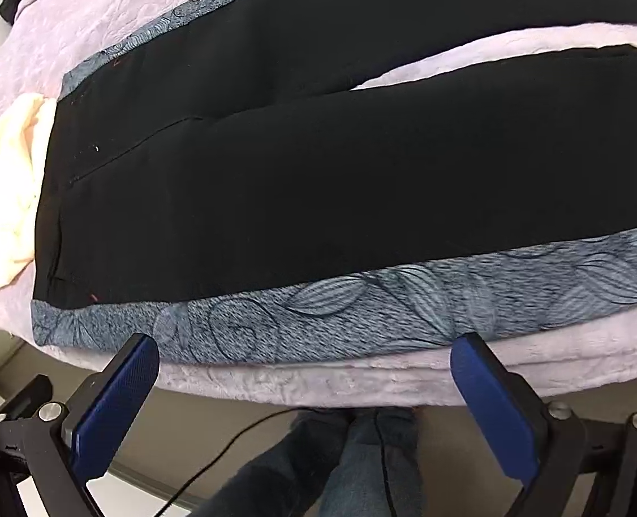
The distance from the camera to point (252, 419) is 36.1 inches.
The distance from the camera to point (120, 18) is 11.7 inches.
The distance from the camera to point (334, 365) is 8.6 inches.
